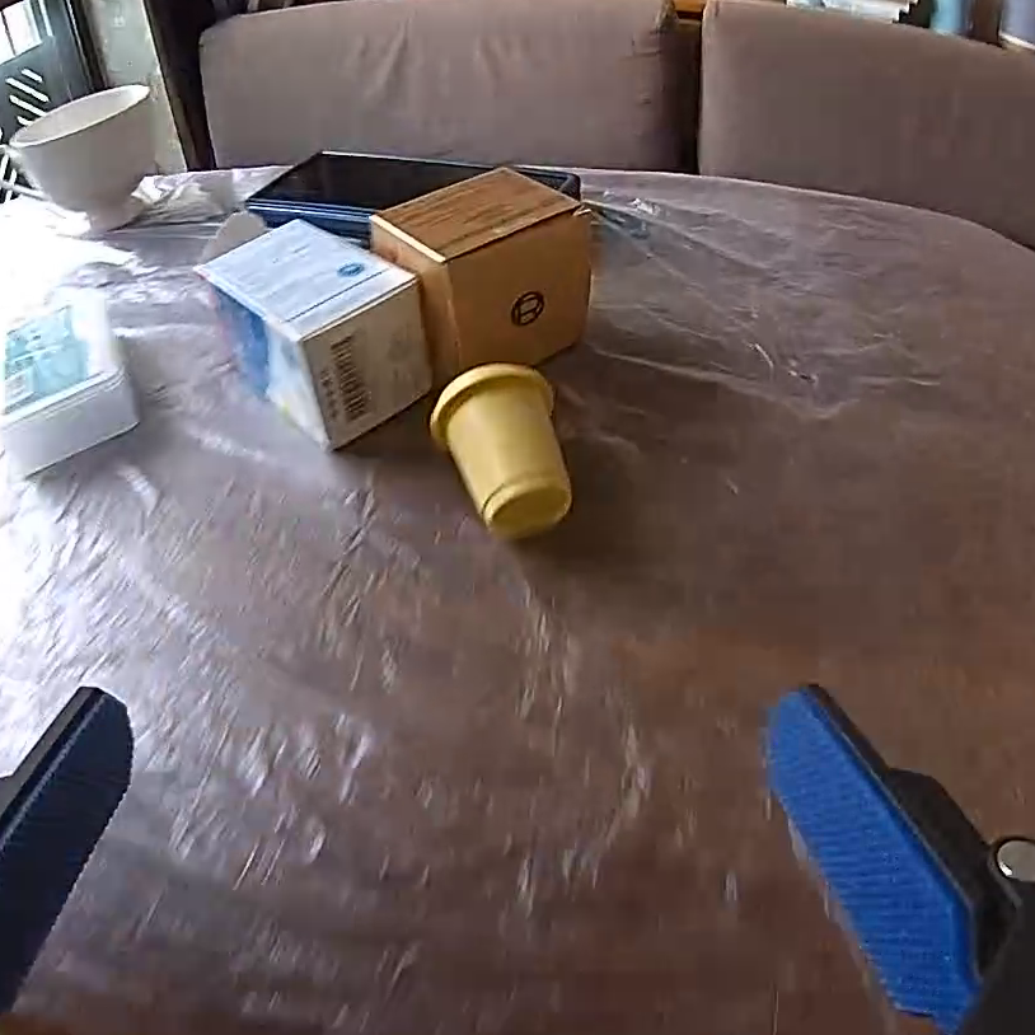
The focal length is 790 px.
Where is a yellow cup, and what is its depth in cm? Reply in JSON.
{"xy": [490, 417], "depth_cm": 21.7}
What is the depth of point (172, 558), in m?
0.229
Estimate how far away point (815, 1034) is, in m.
0.119
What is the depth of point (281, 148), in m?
1.472
